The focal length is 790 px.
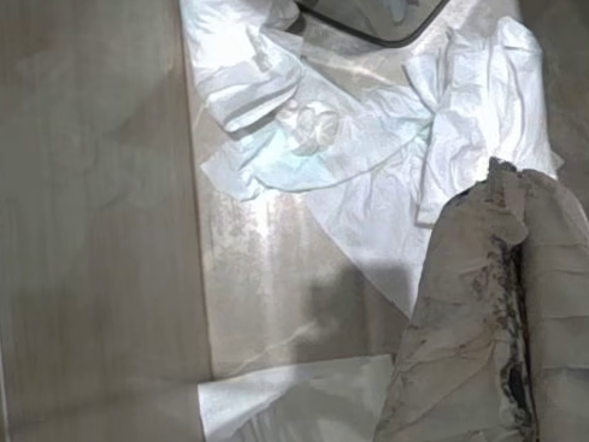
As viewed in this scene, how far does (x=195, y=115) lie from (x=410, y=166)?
0.171 meters

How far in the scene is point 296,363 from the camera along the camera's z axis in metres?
0.612

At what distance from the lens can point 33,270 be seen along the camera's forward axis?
0.404 meters

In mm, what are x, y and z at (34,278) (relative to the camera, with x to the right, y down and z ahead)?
(-122, 29, 403)

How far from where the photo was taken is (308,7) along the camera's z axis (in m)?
0.613

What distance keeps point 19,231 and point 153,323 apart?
15.7cm

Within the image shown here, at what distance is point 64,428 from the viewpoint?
1.358ft

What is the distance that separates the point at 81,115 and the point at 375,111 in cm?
22.3

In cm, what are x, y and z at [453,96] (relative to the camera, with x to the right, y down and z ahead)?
(12.2, -9.4, 59.1)

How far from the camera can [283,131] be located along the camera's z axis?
24.01 inches

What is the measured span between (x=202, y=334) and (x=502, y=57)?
311mm

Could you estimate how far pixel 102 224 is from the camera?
47.9 centimetres

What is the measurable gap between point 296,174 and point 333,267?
0.078m

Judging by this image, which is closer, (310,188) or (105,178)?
(105,178)

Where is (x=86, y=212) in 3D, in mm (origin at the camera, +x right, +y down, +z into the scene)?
(-113, -4, 462)

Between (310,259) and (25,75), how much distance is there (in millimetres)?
268

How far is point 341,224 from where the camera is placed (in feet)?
2.014

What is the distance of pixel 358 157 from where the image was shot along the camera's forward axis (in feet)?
1.987

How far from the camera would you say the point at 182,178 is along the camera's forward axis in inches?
24.12
